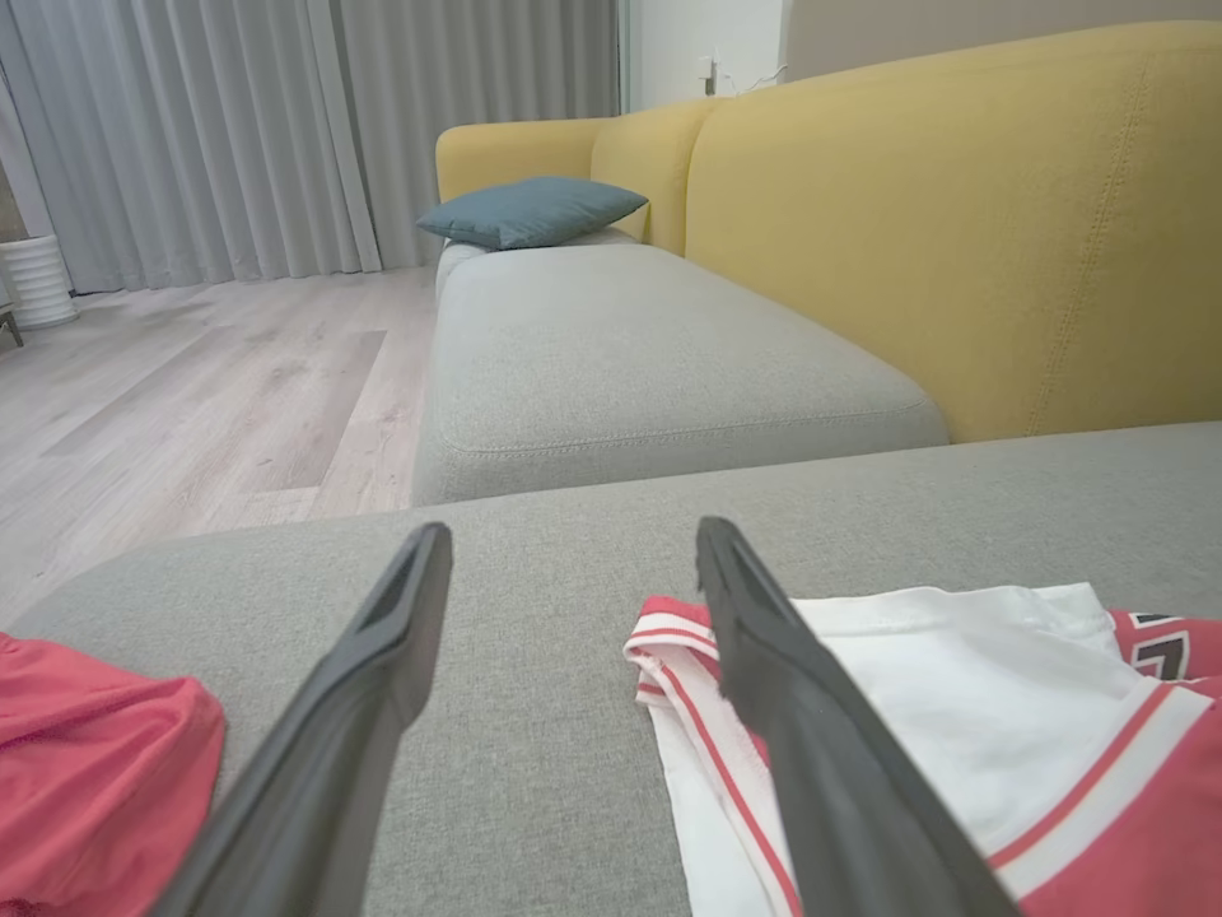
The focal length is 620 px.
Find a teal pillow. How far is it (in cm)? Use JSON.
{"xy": [532, 210], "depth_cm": 159.1}
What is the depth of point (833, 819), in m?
0.06
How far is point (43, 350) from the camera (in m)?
2.33
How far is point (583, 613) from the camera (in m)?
0.30
